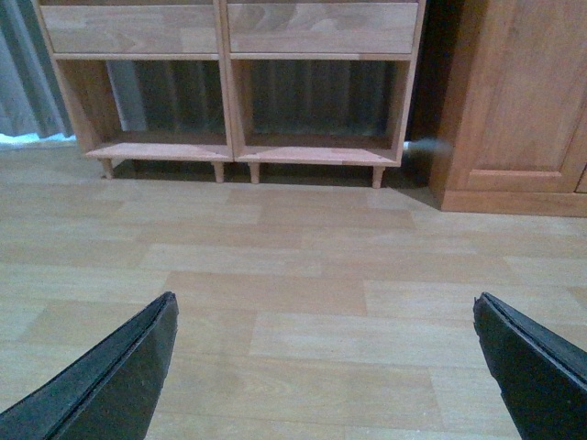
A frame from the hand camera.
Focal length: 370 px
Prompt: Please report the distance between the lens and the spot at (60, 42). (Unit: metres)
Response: 1.186 metres.

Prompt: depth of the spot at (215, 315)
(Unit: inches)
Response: Around 32.0 inches.

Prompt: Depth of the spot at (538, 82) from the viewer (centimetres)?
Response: 101.4 centimetres, roughly.

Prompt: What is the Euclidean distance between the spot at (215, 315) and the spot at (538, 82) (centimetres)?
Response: Somewhere around 107.1 centimetres.

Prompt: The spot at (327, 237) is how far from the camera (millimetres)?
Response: Around 1063 millimetres.

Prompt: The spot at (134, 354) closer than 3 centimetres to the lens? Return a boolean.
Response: False

